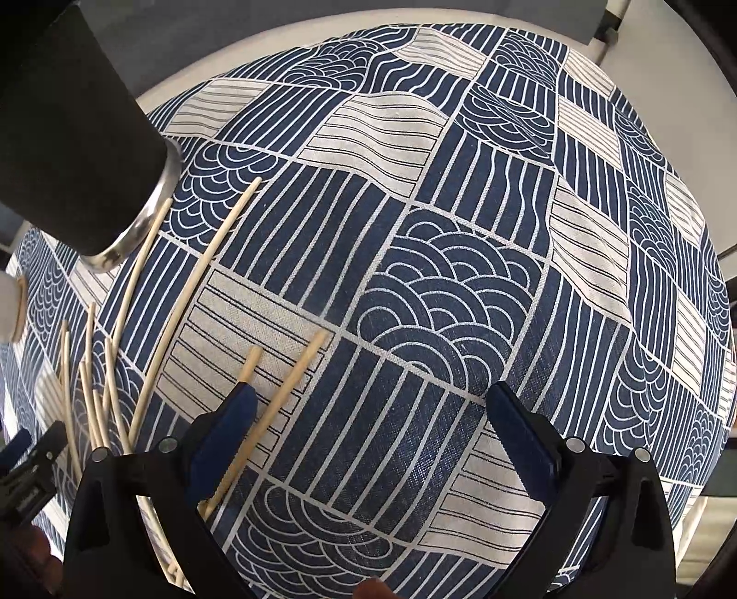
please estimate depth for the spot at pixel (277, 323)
121 millimeters
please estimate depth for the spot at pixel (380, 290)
124 millimeters
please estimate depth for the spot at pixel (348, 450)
108 millimeters
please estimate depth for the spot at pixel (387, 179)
137 millimeters
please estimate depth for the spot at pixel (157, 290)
127 millimeters
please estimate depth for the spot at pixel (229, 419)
85 millimeters
